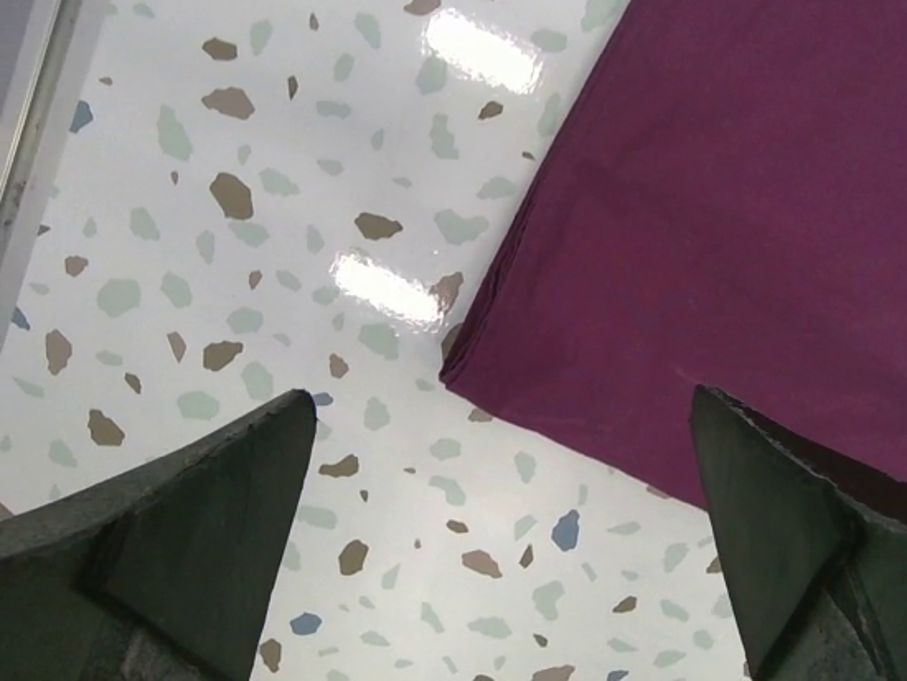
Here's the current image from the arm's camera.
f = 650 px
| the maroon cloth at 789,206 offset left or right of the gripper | Right by 4 inches. |
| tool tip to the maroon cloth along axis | 5 inches. |
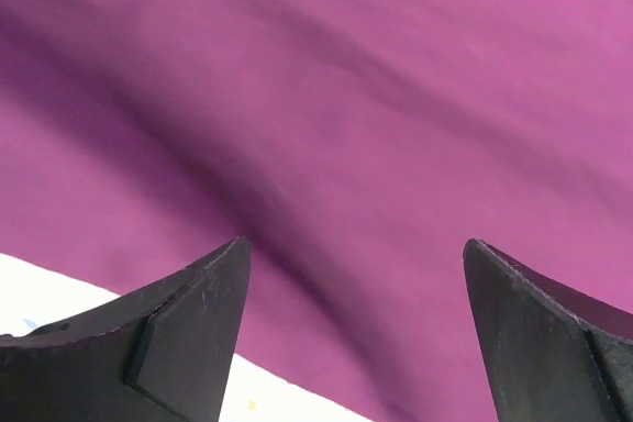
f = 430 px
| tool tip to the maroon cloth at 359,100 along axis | 5 inches. |
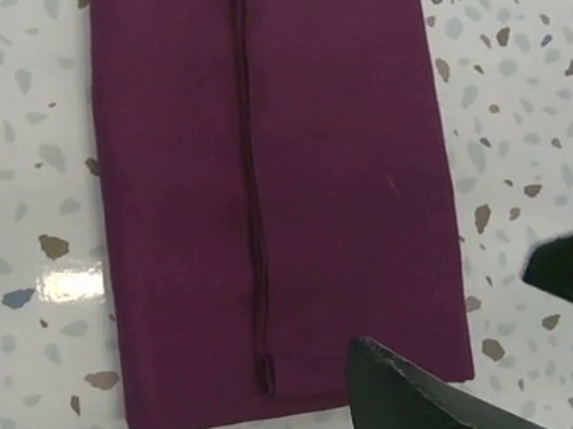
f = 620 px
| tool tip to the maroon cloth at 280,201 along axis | 8 inches. |
